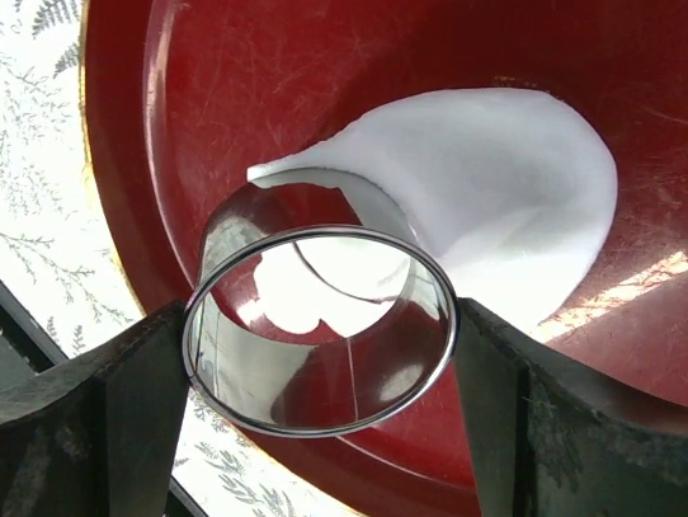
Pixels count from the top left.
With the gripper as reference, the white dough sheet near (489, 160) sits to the right.
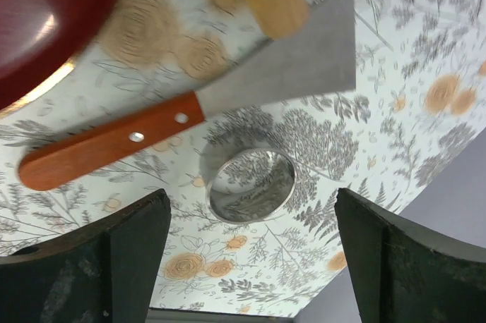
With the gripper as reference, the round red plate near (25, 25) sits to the left.
